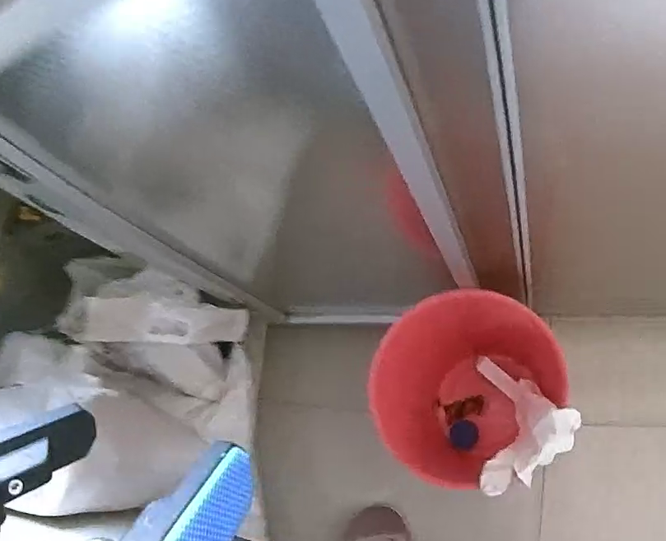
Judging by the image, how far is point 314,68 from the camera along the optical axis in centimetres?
22.9

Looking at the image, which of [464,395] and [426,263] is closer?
[426,263]

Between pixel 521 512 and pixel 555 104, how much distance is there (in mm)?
577

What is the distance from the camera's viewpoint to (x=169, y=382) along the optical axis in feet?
2.165

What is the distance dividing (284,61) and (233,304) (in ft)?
1.681

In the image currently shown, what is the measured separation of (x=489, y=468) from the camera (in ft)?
1.440

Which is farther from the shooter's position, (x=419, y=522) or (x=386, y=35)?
(x=419, y=522)

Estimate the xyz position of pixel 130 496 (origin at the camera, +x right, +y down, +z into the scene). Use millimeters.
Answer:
(-278, 277, 564)

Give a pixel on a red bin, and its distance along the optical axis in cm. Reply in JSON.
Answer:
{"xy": [404, 381], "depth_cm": 57.3}

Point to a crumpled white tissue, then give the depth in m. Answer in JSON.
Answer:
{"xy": [532, 447], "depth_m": 0.433}

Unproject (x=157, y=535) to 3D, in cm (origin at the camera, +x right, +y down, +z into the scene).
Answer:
(-3.4, 4.5, 7.7)

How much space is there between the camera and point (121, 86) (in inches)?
9.97

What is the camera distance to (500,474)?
0.434m

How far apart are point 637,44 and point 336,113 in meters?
0.158

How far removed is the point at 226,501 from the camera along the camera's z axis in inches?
3.80

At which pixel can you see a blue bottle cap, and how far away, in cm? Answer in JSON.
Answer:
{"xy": [463, 435], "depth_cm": 63.3}

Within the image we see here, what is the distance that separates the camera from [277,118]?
28.0cm

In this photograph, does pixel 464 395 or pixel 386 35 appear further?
pixel 464 395

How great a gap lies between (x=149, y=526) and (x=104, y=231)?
0.462m

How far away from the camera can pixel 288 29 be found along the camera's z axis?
20.4 cm
